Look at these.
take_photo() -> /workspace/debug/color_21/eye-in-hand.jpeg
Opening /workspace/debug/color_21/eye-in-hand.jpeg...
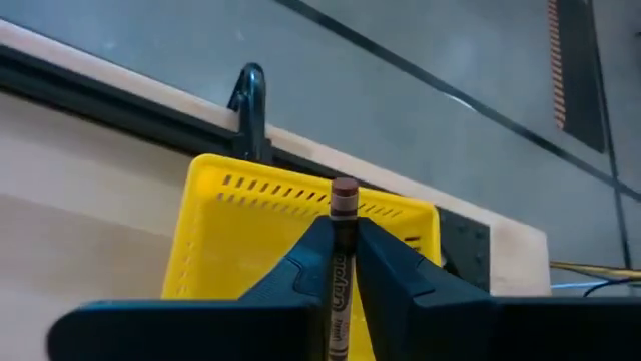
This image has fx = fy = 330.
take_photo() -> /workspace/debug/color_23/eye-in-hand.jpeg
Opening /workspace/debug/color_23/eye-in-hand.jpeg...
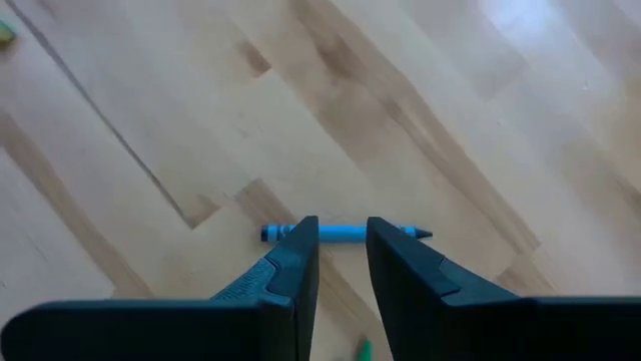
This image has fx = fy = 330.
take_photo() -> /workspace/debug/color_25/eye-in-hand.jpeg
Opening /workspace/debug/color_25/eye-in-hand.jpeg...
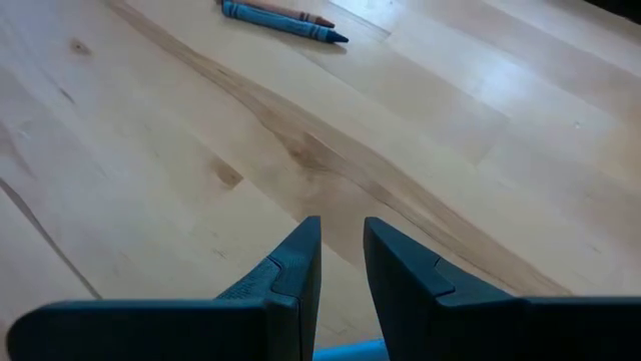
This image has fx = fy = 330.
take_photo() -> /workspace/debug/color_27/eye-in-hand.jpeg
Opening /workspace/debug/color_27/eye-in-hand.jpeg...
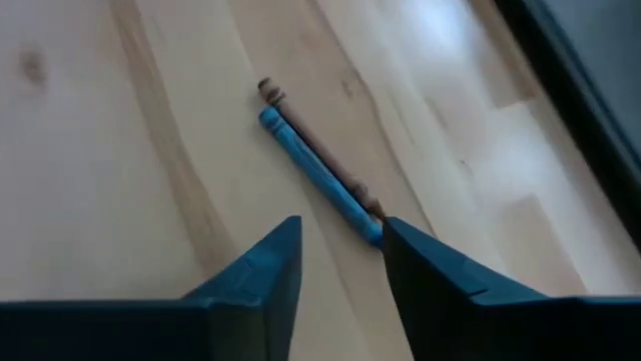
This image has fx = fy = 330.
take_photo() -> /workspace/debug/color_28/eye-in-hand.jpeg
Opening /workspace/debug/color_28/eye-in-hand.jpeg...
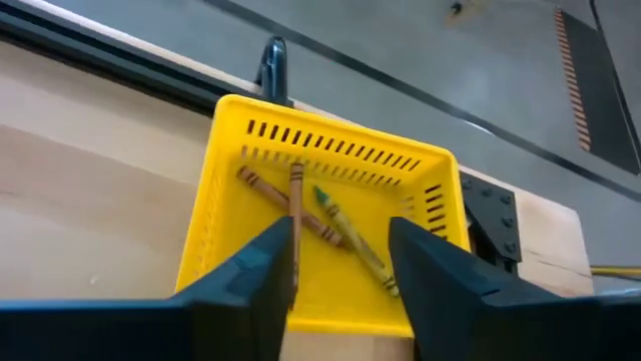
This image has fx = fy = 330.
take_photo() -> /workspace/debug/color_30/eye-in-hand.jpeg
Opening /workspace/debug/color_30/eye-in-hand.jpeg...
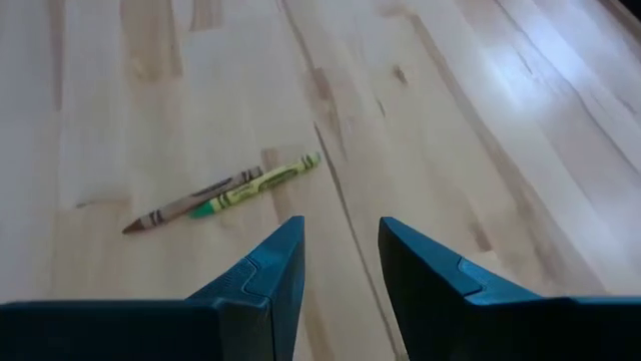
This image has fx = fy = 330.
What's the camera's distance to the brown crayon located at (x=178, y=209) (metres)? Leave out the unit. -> 0.209
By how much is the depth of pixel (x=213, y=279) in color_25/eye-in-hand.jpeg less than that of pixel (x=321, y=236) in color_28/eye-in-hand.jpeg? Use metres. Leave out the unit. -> 0.069
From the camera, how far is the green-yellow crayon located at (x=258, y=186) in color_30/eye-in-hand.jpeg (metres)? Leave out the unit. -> 0.220
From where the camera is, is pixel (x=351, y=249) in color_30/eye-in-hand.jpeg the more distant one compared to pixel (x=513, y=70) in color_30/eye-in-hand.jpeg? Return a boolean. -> False
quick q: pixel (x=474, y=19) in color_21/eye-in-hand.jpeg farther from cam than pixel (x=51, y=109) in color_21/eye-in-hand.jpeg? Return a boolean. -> True
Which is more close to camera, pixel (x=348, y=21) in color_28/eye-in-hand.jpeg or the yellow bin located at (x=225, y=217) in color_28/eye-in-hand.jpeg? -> yellow bin located at (x=225, y=217) in color_28/eye-in-hand.jpeg
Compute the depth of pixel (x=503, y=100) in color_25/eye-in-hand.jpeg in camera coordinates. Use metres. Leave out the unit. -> 0.203
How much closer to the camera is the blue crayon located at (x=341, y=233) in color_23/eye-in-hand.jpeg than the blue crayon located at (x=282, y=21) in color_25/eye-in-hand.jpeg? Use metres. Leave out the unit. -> 0.051
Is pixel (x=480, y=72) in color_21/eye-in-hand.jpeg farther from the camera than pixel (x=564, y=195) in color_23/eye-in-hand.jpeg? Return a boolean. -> True
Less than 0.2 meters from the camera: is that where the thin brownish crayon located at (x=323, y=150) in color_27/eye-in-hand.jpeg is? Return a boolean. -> True
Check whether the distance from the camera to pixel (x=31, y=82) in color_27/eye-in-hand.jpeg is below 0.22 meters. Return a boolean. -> True
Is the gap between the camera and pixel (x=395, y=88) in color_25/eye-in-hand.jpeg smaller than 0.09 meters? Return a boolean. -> False
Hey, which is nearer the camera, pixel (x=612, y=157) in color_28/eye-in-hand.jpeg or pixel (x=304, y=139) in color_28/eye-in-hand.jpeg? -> pixel (x=304, y=139) in color_28/eye-in-hand.jpeg
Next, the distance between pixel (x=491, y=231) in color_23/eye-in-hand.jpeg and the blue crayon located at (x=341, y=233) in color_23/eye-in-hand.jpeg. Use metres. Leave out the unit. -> 0.088
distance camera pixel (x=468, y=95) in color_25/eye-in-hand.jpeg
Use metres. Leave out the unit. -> 0.205
